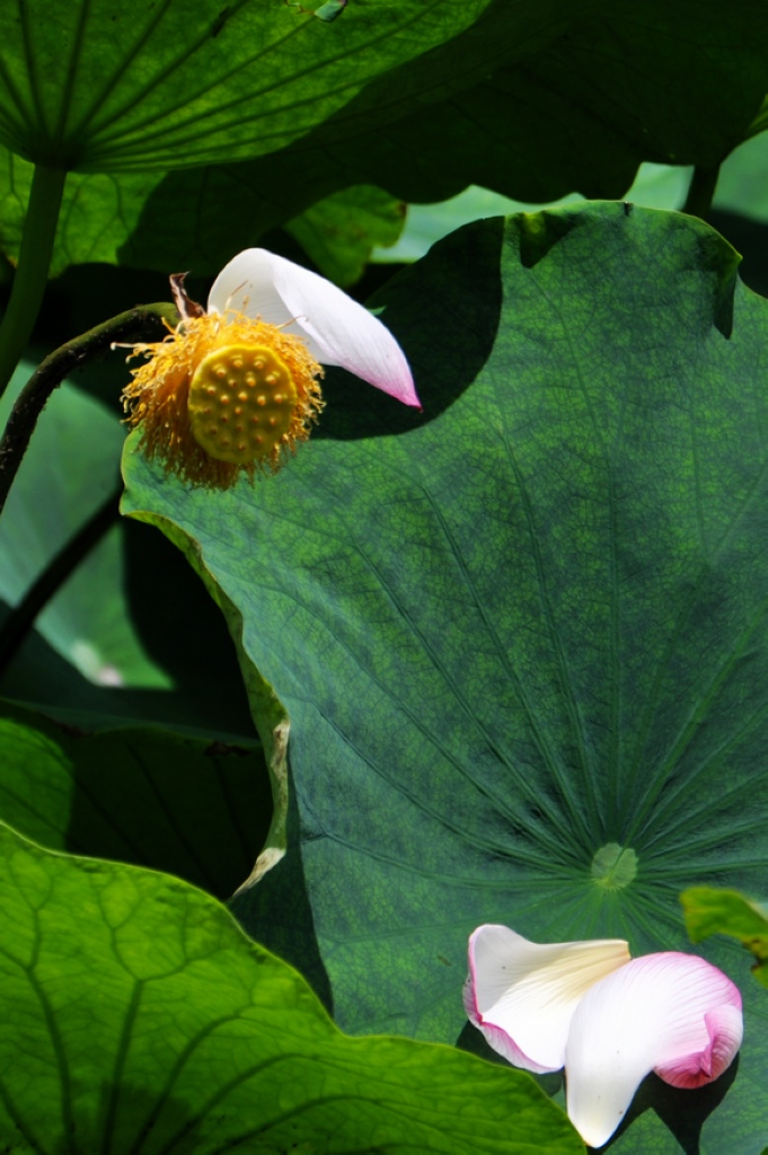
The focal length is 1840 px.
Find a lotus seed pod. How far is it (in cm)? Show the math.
Location: (241, 403)
Opposite edges: (235, 464), (247, 345)
Size in the image = √((247 - 235)² + (464 - 345)²) = 120 px
Real size ≈ 3.5 cm
Depth = focal length · real size / size in the image = 1840 · 3.5 / 120 = 53.7 cm
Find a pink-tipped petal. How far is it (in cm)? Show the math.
Location: (315, 318)
Opposite edges: (227, 265), (421, 405)
Size in the image = √((421 - 227)² + (405 - 265)²) = 239 px
Real size ≈ 7.4 cm
Depth = focal length · real size / size in the image = 1840 · 7.4 / 239 = 57.0 cm
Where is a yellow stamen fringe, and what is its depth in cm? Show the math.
Location: (174, 384)
Opposite edges: (128, 421), (319, 366)
Size in the image = √((319 - 128)² + (421 - 366)²) = 199 px
Real size ≈ 6.1 cm
Depth = focal length · real size / size in the image = 1840 · 6.1 / 199 = 56.4 cm
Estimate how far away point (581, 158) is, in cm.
77.8
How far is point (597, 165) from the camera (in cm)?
78.0
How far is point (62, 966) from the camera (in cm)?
52.3
